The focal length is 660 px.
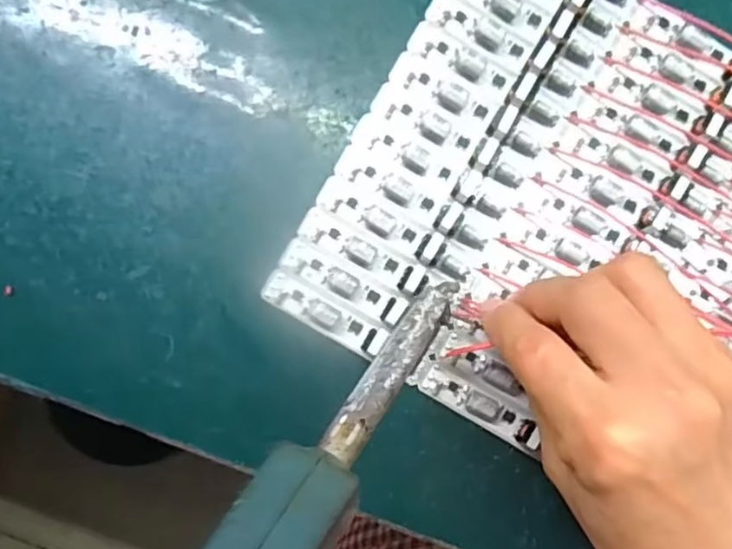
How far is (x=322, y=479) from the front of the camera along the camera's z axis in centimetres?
17.6

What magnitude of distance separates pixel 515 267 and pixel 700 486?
12.0 centimetres

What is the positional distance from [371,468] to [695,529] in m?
0.128

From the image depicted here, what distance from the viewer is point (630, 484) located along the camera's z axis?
0.184 m

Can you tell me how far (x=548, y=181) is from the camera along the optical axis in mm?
286

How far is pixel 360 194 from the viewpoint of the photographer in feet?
0.934

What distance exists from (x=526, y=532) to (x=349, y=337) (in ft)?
0.374

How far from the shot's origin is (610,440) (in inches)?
7.14

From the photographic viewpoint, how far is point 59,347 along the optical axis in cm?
27.4

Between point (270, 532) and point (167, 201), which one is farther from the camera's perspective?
point (167, 201)

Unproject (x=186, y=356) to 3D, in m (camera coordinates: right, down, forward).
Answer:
(-0.074, 0.036, 0.278)

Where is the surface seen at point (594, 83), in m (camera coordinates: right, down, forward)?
(0.098, -0.079, 0.292)

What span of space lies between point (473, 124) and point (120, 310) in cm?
16.6

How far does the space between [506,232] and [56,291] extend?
0.188 meters

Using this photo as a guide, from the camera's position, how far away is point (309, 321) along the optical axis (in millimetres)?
276

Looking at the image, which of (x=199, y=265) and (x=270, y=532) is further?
(x=199, y=265)

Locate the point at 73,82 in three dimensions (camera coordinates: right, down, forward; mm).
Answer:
(-118, -75, 291)

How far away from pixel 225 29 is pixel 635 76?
17.3 centimetres

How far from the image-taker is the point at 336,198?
11.19 inches

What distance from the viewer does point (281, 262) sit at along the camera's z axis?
281 mm
